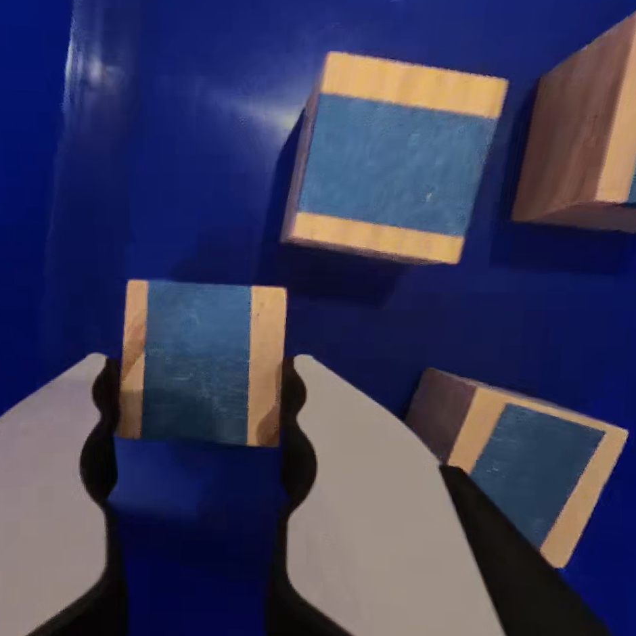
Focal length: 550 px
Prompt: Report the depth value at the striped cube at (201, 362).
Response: around 12.2 cm

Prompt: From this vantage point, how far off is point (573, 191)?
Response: around 15.4 cm

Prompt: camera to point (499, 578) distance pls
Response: around 7.5 cm

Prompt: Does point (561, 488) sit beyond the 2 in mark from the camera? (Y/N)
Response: Y

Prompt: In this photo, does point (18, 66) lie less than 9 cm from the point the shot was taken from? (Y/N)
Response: N

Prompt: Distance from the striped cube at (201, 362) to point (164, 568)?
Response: around 8.9 cm

